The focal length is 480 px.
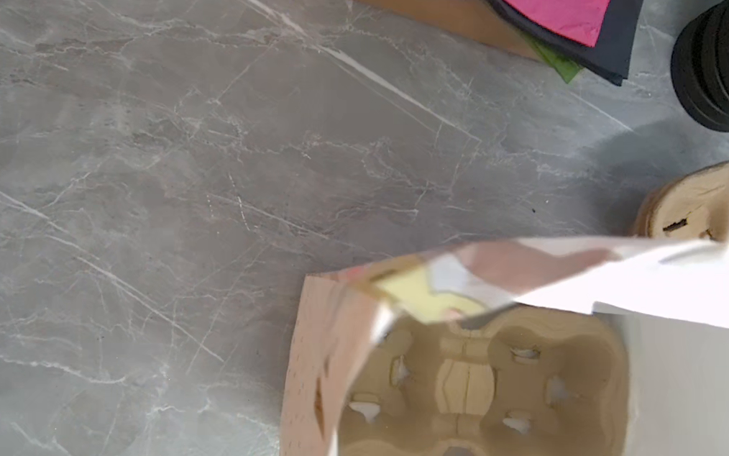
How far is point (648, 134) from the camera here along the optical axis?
383 millimetres

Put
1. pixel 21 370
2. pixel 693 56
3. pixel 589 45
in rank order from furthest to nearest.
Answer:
pixel 693 56 > pixel 21 370 > pixel 589 45

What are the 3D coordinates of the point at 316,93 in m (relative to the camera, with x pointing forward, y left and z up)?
(0.356, 0.036, 0.090)

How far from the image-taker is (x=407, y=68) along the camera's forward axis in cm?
36.6

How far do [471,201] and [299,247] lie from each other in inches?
5.15

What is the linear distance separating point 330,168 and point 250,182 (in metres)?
0.06

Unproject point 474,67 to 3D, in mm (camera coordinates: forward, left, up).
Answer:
(372, -82, 111)

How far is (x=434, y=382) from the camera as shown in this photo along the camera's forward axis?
0.967 ft

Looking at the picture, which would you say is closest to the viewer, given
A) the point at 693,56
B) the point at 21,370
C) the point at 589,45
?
the point at 589,45

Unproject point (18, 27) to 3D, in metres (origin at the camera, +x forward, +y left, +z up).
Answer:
(0.336, 0.240, 0.128)

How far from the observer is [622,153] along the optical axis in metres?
0.38

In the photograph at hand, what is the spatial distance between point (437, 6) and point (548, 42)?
0.09 meters

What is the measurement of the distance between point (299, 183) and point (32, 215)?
18.2cm

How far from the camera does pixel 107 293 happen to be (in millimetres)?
325

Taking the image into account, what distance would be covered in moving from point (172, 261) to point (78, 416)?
0.379 feet

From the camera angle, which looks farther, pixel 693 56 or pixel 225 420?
pixel 693 56

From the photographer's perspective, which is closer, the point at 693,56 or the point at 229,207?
the point at 229,207

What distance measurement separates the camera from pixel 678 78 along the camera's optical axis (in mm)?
385

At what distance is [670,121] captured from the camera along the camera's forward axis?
1.268 ft

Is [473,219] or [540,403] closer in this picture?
[540,403]

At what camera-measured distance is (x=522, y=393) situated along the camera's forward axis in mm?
325

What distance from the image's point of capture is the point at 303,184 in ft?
1.14

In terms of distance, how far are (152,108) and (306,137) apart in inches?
4.30
